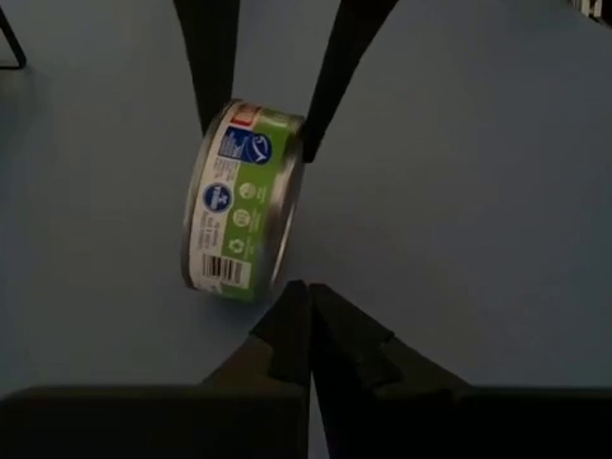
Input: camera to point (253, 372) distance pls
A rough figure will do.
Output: 6 centimetres
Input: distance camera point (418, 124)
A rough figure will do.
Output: 30 centimetres
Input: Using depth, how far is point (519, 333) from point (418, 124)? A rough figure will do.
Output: 16 centimetres
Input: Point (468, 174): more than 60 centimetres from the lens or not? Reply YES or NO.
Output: NO
